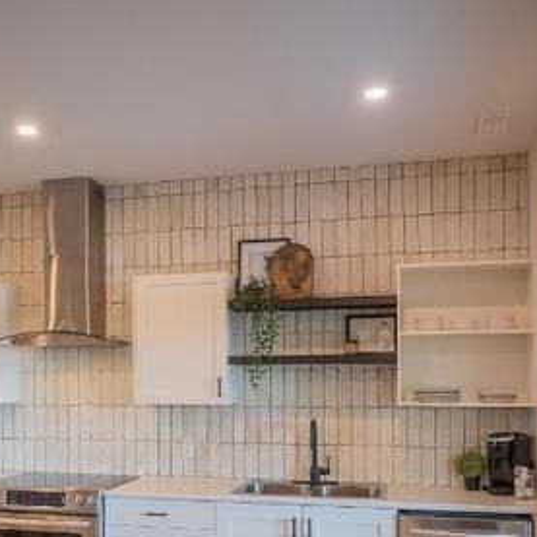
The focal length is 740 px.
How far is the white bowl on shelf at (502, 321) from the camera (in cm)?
389.5
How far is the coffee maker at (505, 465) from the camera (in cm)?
374.8
